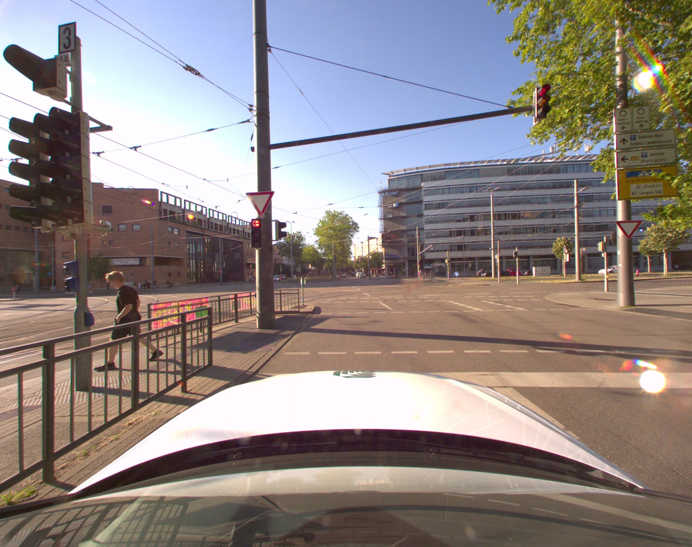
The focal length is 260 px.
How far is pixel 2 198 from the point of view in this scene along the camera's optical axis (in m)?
49.0

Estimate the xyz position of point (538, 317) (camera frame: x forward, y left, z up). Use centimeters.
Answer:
(846, -613, -147)

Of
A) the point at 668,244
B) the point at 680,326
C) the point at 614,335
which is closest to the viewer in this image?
the point at 614,335

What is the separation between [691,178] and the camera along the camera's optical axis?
8.90 metres

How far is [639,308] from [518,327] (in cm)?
662

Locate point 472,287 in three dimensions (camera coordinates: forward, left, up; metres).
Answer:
(22.18, -10.46, -1.33)

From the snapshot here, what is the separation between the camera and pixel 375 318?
882 cm

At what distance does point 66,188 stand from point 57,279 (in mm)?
72052

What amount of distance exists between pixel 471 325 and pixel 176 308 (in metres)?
7.95

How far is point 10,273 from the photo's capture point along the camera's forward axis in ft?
169

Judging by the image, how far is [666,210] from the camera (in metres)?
9.44

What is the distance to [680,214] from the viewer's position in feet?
35.2

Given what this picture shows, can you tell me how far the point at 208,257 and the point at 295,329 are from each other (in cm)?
6785

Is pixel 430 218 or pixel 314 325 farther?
pixel 430 218

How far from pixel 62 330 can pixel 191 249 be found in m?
61.2

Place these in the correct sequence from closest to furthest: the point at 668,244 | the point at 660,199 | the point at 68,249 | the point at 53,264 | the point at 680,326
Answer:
the point at 680,326, the point at 660,199, the point at 668,244, the point at 53,264, the point at 68,249

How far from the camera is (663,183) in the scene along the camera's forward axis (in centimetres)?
990

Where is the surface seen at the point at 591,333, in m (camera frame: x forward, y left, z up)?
(6.31, -5.87, -1.48)

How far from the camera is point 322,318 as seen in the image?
9094 mm

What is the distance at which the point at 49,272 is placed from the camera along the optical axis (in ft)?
154

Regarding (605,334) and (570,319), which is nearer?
(605,334)

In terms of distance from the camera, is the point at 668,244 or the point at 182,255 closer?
the point at 668,244

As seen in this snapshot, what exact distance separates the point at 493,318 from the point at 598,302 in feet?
23.6
